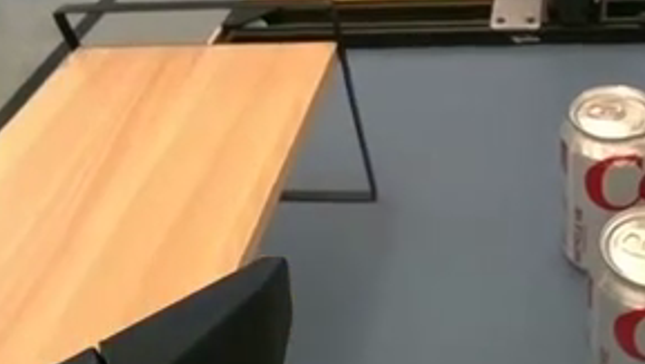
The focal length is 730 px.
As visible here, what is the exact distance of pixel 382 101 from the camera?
706 millimetres

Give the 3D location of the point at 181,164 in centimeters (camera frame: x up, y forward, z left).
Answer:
(1.0, 42.7, 7.7)

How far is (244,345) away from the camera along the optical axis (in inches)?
3.56

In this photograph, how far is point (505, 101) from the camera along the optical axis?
66.4 centimetres

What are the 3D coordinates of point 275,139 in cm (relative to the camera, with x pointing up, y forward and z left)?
(2.5, 43.0, 2.5)

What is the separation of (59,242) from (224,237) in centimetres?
8.5

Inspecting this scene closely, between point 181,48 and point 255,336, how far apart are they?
0.47 m

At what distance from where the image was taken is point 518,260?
0.52 meters

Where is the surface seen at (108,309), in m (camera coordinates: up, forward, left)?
(-0.057, 0.349, 0.094)

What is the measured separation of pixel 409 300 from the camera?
1.677 ft

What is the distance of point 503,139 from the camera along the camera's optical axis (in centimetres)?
62.2

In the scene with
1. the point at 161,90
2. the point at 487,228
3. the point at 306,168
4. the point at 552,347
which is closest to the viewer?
the point at 552,347

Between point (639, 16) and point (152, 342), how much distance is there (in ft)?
2.38

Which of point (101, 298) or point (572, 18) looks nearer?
point (101, 298)

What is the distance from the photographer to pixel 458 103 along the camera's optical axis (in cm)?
67.6

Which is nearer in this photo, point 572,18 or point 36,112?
point 36,112

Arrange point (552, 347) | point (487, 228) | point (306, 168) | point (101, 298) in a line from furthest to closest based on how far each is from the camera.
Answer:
point (306, 168) > point (487, 228) > point (552, 347) > point (101, 298)

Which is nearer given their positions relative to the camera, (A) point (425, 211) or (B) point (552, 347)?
(B) point (552, 347)

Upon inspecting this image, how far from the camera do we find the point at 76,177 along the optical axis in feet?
1.41

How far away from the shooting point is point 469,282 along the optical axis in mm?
510

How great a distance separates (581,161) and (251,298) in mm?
372

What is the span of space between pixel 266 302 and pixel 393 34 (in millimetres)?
707

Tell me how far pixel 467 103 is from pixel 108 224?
38.4cm
